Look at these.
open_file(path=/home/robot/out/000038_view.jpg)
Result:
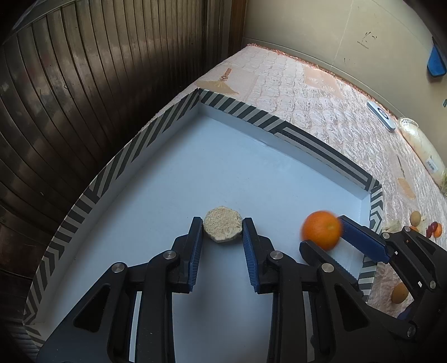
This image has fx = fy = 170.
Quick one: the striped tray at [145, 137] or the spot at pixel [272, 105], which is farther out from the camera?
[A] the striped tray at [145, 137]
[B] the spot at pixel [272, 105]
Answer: [B] the spot at pixel [272, 105]
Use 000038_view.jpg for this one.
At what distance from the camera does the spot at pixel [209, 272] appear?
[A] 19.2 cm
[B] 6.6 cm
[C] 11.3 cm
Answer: [C] 11.3 cm
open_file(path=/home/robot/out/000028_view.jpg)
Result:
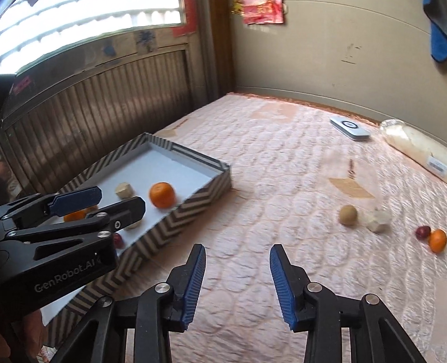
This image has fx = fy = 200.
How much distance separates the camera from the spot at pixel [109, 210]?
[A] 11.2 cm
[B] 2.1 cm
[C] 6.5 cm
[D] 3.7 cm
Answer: [A] 11.2 cm
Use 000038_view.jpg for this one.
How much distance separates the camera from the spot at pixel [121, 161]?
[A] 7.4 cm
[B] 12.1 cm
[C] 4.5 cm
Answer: [B] 12.1 cm
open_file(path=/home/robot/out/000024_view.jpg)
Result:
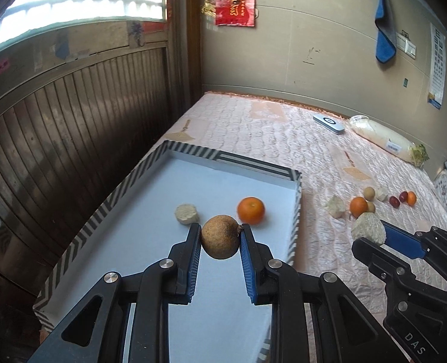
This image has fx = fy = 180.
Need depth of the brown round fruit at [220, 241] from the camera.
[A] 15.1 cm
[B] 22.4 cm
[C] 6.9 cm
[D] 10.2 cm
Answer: [D] 10.2 cm
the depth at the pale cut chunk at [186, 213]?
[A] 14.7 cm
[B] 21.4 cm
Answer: [B] 21.4 cm
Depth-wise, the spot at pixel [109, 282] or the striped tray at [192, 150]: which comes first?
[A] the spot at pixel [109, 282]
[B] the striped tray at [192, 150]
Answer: [A] the spot at pixel [109, 282]
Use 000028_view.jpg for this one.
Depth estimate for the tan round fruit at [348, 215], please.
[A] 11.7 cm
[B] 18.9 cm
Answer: [B] 18.9 cm
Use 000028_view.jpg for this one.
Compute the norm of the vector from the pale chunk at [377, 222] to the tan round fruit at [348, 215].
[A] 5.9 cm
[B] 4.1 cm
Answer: [B] 4.1 cm
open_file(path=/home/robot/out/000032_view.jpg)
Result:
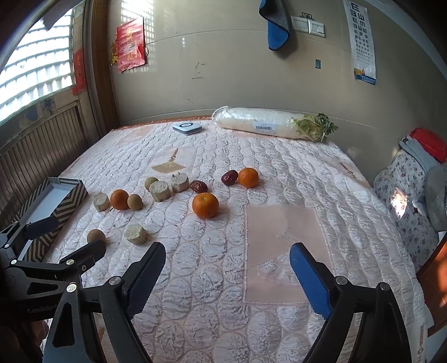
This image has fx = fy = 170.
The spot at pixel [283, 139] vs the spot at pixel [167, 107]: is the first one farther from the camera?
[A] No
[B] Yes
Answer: [A] No
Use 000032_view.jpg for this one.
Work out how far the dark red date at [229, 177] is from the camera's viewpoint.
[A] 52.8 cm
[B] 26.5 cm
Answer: [B] 26.5 cm
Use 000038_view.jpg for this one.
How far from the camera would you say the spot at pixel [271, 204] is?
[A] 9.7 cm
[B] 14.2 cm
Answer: [B] 14.2 cm
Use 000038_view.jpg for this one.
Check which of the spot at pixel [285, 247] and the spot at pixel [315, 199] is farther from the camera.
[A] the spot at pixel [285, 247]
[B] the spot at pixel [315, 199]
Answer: [B] the spot at pixel [315, 199]
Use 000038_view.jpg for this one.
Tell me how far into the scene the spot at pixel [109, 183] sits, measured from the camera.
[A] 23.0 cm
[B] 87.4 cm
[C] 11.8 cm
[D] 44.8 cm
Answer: [C] 11.8 cm
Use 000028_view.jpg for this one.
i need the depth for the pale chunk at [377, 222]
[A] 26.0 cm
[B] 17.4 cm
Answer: [B] 17.4 cm
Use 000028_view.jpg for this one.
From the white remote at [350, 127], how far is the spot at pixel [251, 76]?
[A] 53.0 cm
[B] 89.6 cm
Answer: [A] 53.0 cm
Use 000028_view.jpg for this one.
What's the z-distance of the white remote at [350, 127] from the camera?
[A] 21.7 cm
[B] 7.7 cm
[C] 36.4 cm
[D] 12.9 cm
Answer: [C] 36.4 cm
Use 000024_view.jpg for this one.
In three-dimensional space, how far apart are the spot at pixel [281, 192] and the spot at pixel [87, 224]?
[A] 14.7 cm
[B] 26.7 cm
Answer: [B] 26.7 cm
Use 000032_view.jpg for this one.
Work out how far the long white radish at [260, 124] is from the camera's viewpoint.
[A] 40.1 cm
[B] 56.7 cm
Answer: [A] 40.1 cm
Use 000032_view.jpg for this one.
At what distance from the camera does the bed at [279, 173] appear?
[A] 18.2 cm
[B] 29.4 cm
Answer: [B] 29.4 cm
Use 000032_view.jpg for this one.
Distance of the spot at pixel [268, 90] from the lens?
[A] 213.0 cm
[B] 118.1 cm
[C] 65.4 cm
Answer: [C] 65.4 cm
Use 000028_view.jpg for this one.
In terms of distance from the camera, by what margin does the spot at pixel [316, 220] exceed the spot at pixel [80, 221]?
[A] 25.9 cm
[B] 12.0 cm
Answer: [B] 12.0 cm
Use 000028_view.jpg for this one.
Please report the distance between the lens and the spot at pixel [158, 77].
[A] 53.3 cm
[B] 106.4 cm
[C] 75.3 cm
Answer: [A] 53.3 cm
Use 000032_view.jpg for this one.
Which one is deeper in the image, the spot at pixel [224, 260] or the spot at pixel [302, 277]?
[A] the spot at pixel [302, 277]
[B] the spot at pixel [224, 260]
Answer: [B] the spot at pixel [224, 260]
